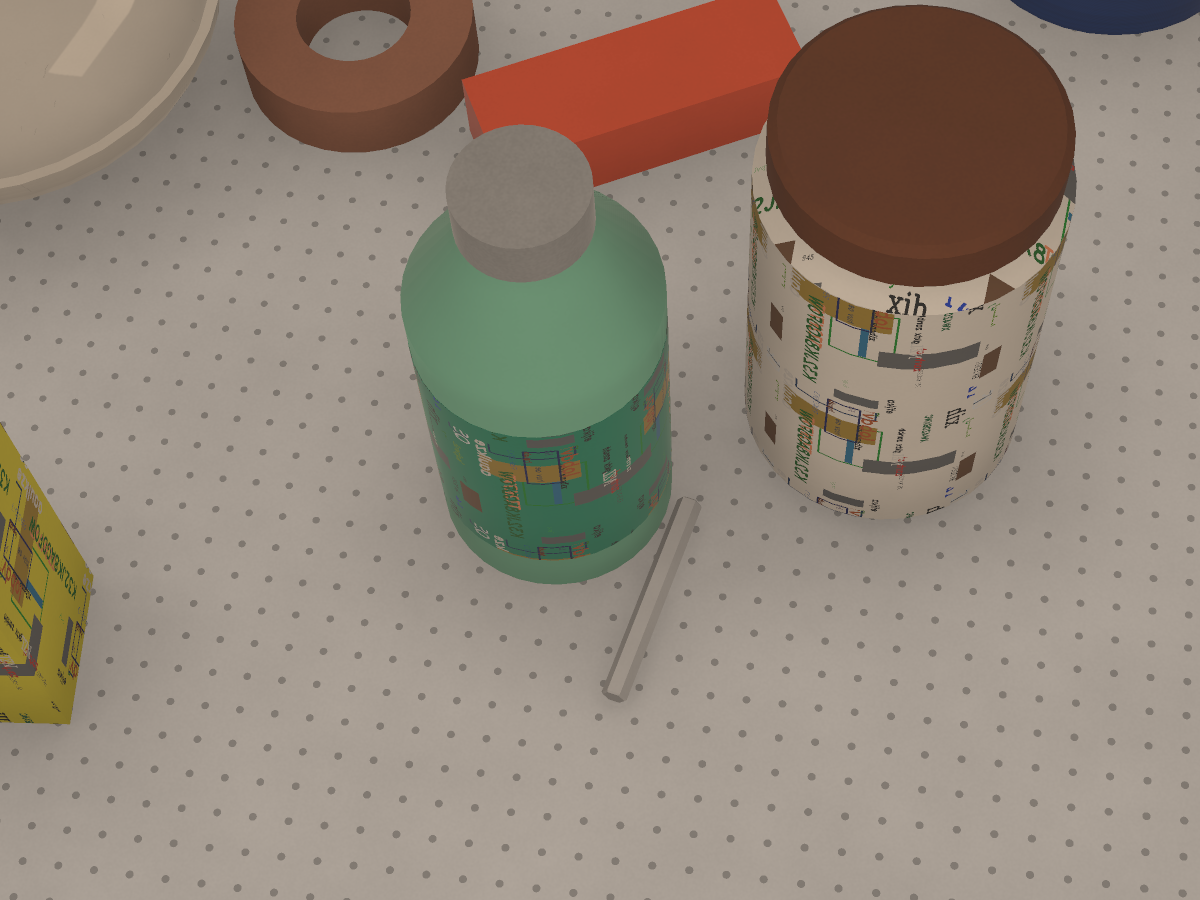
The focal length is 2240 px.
closest between pixel (x=650, y=451) and pixel (x=114, y=175): Pixel (x=650, y=451).
the jar at (x=903, y=256) depth estimate: 0.45 metres.
depth to the bottle at (x=542, y=360): 0.47 metres.
